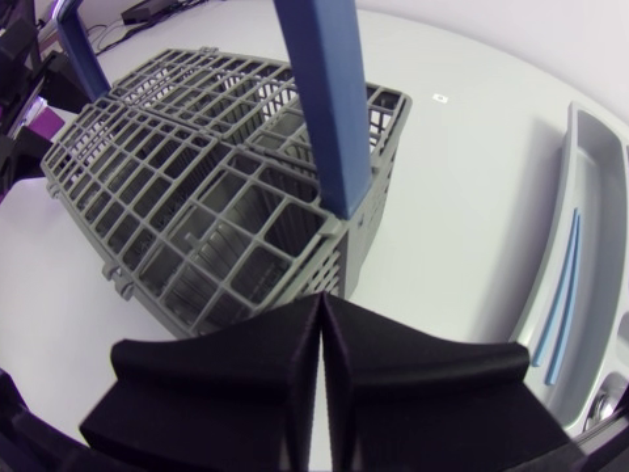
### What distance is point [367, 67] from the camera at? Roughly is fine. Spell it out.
Thirty-six centimetres

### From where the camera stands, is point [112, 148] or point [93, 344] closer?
Point [112, 148]

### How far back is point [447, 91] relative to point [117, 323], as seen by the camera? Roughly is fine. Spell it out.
Eleven centimetres

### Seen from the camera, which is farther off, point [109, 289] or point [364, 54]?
Point [364, 54]

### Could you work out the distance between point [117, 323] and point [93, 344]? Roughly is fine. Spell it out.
Four centimetres

